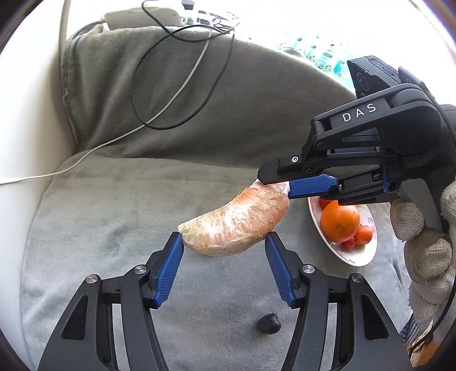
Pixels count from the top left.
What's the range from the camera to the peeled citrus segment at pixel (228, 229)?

About 113 mm.

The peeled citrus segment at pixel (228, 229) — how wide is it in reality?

About 35 mm.

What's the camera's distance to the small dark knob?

About 135 mm.

